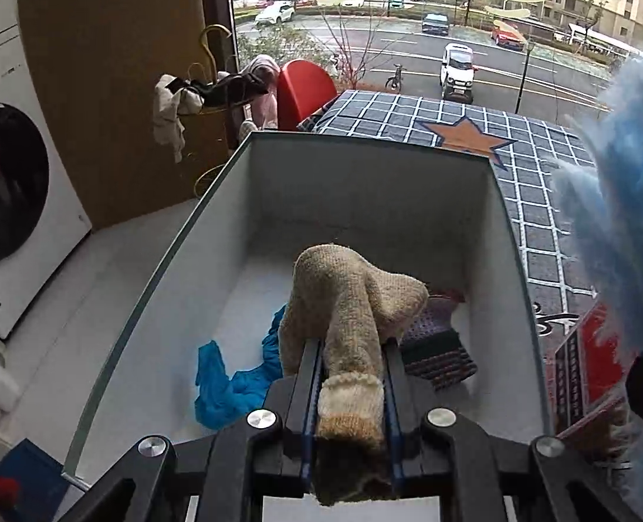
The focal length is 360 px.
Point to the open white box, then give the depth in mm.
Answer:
(506, 237), 206 mm

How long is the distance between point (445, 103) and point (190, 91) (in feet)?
1.991

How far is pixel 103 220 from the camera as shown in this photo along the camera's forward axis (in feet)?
4.052

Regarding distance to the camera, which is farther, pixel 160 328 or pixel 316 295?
pixel 160 328

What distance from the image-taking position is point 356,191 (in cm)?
30.9

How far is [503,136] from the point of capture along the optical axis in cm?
48.4

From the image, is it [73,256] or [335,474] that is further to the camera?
[73,256]

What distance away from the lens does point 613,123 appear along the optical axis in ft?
0.206

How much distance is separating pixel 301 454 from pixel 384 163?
25.1cm

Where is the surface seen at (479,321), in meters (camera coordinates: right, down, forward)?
(0.114, 0.044, 0.242)

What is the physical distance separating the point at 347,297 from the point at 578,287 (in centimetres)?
29.0

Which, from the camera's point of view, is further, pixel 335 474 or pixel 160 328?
pixel 160 328

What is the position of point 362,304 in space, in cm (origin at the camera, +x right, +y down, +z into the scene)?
(1.2, 1.3, 10.9)

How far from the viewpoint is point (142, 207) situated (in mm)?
1263

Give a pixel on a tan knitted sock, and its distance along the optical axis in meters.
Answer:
[352,305], 0.109 meters

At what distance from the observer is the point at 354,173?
297 millimetres

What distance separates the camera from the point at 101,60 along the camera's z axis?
33.14 inches

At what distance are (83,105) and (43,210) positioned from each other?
376mm

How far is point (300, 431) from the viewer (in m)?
0.076
